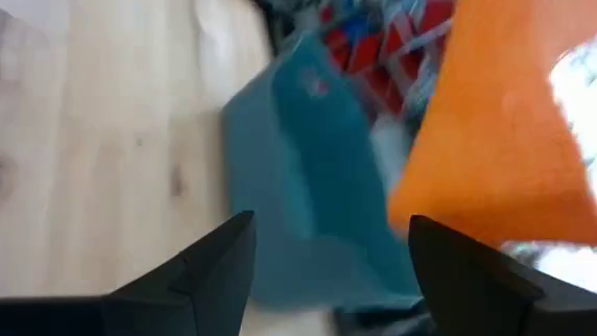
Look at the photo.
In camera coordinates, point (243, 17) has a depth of 54.8 cm.
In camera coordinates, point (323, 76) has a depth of 41.9 cm.
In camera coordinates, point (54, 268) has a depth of 18.3 cm.
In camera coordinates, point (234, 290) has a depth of 8.2 cm.
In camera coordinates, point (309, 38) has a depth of 35.2 cm.
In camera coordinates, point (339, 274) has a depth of 24.4 cm.
